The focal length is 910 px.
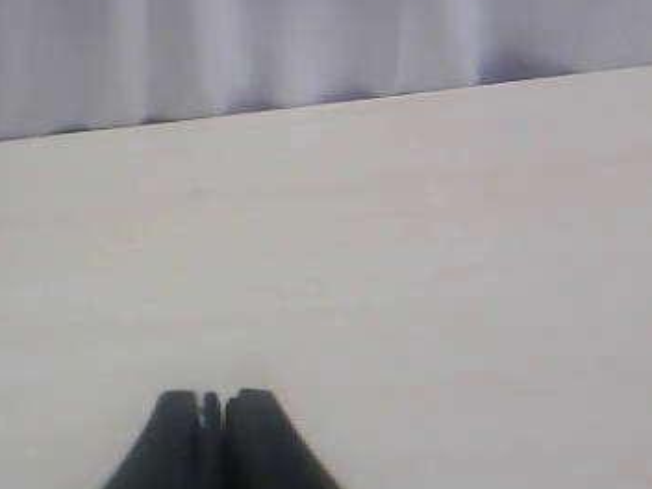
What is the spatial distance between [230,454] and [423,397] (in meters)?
0.327

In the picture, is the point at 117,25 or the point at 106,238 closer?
the point at 106,238

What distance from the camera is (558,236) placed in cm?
53.0

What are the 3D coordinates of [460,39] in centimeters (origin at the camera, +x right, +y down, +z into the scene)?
(9.8, -15.1, 69.0)

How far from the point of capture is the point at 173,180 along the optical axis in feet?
1.996

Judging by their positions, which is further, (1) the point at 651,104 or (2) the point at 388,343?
(1) the point at 651,104

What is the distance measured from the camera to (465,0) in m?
0.680

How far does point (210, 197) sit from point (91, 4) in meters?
0.168

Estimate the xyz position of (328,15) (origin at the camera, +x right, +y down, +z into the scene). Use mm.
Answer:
(1, -164, 662)

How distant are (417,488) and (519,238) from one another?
19.9 centimetres

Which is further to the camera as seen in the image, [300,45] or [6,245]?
[300,45]

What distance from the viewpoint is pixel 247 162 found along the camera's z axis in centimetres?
62.6

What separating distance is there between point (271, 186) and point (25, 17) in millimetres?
218

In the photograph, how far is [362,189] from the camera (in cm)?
58.6

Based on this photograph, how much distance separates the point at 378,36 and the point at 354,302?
0.267 m

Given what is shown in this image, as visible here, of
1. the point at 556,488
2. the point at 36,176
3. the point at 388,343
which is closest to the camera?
the point at 556,488

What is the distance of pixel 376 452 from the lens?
0.391 meters

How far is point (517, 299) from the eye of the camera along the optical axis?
1.577 ft

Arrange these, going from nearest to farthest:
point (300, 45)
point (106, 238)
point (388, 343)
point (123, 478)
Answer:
point (123, 478)
point (388, 343)
point (106, 238)
point (300, 45)

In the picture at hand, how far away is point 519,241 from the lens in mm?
526

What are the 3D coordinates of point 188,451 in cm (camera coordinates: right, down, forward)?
(-1.5, 2.2, 9.5)

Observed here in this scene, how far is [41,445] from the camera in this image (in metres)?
0.399

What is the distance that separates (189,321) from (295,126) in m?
0.240
